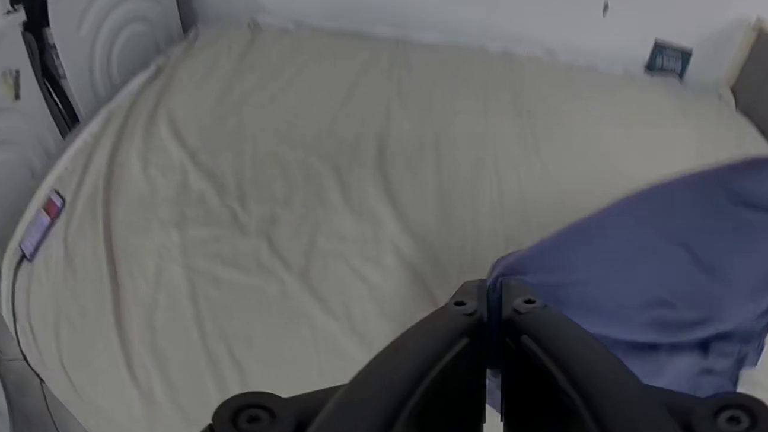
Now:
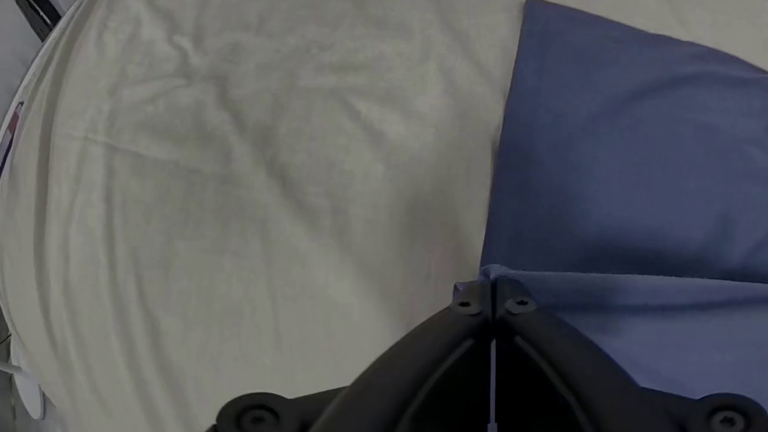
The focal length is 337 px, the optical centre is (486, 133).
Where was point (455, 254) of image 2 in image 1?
hidden
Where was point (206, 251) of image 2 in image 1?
[303, 362]
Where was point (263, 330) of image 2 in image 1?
hidden
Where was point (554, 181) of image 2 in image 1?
hidden
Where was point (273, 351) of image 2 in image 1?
hidden
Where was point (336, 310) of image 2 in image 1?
hidden
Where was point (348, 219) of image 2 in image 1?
[378, 349]
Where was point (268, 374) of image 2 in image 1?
hidden
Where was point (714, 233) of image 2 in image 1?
hidden
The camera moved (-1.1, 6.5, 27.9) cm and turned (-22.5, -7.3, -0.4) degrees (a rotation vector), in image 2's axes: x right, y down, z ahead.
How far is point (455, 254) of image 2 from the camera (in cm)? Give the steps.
Match in image 1: hidden, so can't triangulate
Depth by eye ≈ 16.7 cm
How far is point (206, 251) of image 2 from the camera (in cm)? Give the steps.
Match in image 1: (303, 362)
Lens distortion: too large to triangulate
Depth by eye ≈ 15.2 cm
